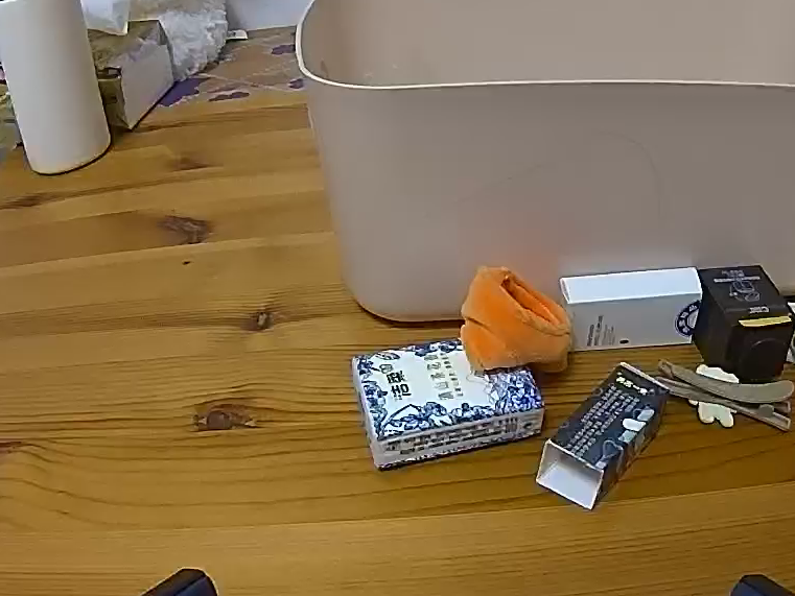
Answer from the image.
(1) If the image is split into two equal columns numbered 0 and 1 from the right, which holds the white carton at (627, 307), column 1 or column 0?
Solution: column 0
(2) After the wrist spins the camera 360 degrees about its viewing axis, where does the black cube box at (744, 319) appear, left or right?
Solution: right
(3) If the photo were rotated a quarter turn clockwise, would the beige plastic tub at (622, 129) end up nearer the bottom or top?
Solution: bottom
